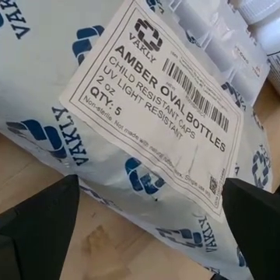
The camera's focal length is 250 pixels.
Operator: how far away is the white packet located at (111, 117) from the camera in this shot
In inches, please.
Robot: 3.9 inches
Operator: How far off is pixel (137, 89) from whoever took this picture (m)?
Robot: 0.109 meters
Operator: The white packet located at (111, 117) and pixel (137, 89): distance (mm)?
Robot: 19 millimeters
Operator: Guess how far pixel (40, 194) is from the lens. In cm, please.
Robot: 8.3 centimeters
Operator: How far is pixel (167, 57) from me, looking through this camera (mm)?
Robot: 125 millimeters
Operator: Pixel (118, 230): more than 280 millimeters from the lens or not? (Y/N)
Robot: N
